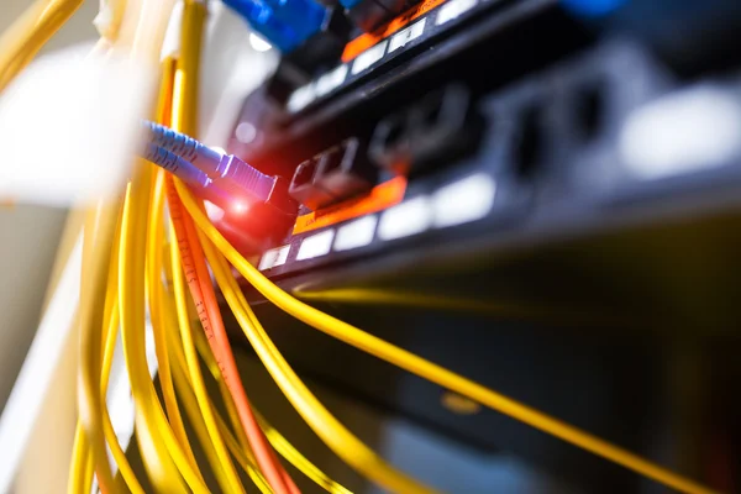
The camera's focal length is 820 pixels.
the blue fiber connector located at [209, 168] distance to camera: 17cm.
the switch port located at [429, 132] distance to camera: 13cm.
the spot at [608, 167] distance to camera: 11cm.
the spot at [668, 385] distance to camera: 18cm.
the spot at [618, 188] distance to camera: 11cm.
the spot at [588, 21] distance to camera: 13cm.
